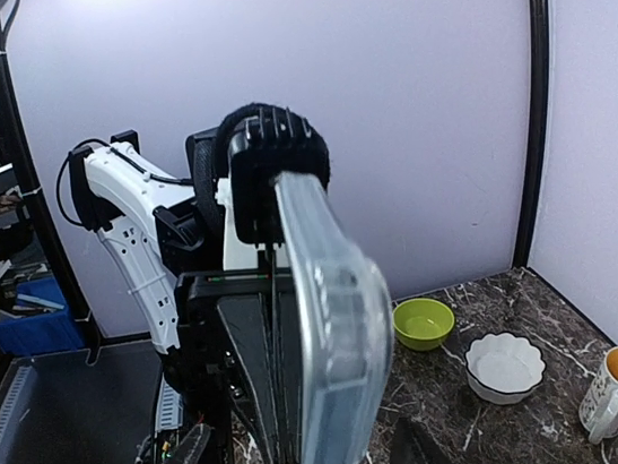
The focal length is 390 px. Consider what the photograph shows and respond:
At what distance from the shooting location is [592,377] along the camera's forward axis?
51.3 cm

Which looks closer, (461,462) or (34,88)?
(461,462)

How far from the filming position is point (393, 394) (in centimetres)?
57.1

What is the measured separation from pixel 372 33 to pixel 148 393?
0.741 m

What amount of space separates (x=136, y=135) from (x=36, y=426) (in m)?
0.555

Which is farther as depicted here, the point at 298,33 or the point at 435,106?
the point at 435,106

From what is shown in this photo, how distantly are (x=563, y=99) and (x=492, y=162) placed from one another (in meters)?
0.215

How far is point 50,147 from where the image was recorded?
563 mm

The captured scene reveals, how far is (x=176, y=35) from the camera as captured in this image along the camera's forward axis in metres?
0.543

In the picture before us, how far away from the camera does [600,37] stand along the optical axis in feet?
1.668

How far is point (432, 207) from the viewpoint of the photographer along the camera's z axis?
2.566 ft

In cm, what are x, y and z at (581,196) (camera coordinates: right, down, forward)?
(55.7, -7.8, 65.8)

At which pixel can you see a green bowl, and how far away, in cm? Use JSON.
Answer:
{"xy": [424, 321], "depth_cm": 69.1}

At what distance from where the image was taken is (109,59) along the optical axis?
53.1 cm

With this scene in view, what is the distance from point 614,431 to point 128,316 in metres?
0.900

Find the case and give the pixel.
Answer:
(338, 336)

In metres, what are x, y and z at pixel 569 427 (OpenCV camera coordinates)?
(0.399, 0.291, 0.443)

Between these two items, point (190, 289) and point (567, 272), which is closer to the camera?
point (190, 289)

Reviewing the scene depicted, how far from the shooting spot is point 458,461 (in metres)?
0.442

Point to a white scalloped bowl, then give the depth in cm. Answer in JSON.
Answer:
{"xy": [505, 367], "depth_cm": 56.8}
